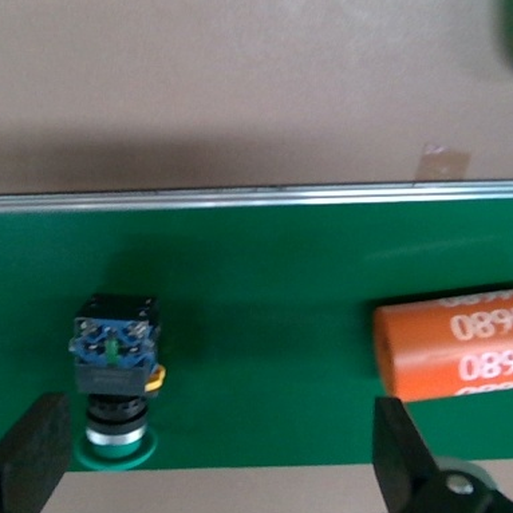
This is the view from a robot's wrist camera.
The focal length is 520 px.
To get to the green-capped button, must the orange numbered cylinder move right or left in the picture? left
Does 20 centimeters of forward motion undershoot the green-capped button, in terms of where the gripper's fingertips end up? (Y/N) N
